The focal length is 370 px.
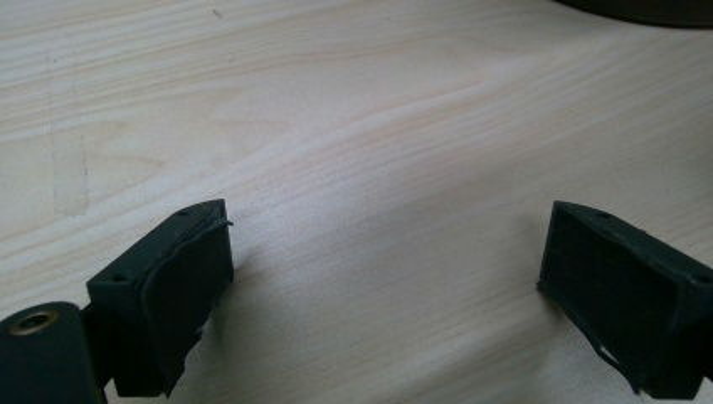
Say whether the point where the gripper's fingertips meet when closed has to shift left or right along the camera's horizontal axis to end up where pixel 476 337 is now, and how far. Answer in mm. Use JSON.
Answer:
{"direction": "right", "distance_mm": 23}

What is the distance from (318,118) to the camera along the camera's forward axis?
0.131 meters

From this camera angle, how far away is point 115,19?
15.4 centimetres

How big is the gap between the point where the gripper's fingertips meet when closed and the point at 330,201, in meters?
0.020

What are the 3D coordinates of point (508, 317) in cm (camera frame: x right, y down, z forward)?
(4.2, 3.2, 10.1)

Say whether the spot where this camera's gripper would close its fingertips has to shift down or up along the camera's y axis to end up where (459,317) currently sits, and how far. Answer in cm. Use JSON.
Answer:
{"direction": "down", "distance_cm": 2.4}

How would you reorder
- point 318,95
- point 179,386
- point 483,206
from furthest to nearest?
point 318,95
point 483,206
point 179,386

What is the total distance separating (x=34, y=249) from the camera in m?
0.109

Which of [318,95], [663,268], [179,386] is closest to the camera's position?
[663,268]

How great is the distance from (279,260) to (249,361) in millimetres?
28

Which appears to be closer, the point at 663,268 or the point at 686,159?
the point at 663,268

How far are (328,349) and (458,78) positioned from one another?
10.7 centimetres

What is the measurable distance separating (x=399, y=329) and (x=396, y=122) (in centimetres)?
7.0

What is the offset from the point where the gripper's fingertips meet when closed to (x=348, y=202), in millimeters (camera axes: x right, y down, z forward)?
(-12, -7, 3)

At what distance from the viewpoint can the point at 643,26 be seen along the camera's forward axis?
0.496 ft

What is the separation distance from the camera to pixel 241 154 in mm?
124

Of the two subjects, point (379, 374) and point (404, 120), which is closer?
point (379, 374)

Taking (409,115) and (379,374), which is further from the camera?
(409,115)

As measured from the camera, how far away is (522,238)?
0.364 feet

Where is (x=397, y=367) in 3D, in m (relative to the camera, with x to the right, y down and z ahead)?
(0.011, 0.043, 0.096)

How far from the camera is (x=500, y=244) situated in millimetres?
110

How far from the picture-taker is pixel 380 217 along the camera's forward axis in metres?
0.114

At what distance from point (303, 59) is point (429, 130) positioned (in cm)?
5.8

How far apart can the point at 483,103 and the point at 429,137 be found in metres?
0.026

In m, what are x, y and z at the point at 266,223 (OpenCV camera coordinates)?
(-0.028, 0.006, 0.113)

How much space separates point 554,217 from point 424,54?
0.087 m

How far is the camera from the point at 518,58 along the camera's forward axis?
5.65 inches
